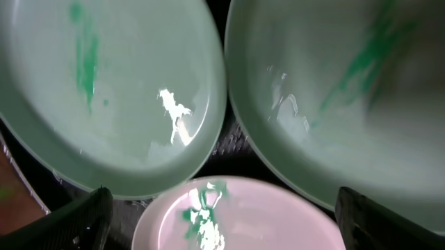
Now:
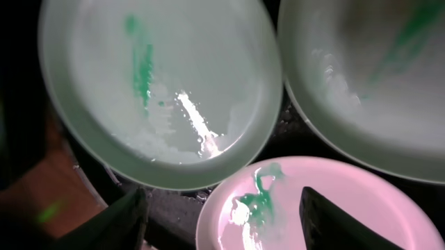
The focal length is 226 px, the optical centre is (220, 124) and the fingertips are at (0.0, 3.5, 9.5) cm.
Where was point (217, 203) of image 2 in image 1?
[159, 212]
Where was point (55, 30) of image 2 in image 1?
out of view
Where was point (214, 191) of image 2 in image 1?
[154, 201]
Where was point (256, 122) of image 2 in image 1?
[201, 135]
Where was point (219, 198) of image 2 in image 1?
[160, 208]
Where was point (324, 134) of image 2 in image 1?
[268, 157]
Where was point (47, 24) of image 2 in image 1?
out of view
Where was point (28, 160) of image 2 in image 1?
out of view
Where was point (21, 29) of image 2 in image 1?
out of view
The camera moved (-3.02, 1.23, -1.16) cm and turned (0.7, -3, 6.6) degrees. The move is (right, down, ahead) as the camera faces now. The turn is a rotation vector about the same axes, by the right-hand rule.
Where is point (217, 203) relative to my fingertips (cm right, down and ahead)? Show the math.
Same point in image 1: (159, 212)
Lens distortion: small
Without the rotation = (159, 212) rotated by (-0.7, 3, -6.6) degrees = (182, 220)
Shift in x = 182 - 217 = -35 px
Pixels from centre = 182 - 220 = -38 px
Depth = (focal length * move right - pixels from centre * move ahead) / shift = (226 * (-3.02) - (-38) * (-1.16)) / (-35) = (-682.52 - 44.08) / (-35) = -726.6 / (-35) = 20.8 cm
Right of the camera = (x - centre x) * depth / focal length = (217 - 220) * 20.8 / 226 = -0.3 cm
Down from the camera = (y - centre y) * depth / focal length = (203 - 124) * 20.8 / 226 = 7.3 cm
Offset = (right, down, depth) - fingertips = (-0.3, 7.3, 20.8) - (0.0, 3.5, 9.5) = (-0.3, 3.8, 11.3) cm
Between the fingers? no
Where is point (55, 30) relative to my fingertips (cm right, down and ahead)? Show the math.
Same point in image 1: out of view, so can't triangulate
Depth ~ 16.8 cm
Right of the camera ~ -12.4 cm
Down from the camera ~ -7.1 cm
Offset = (right, down, depth) - fingertips = (-12.4, -7.1, 16.8) - (0.0, 3.5, 9.5) = (-12.4, -10.6, 7.3) cm
Between the fingers? no
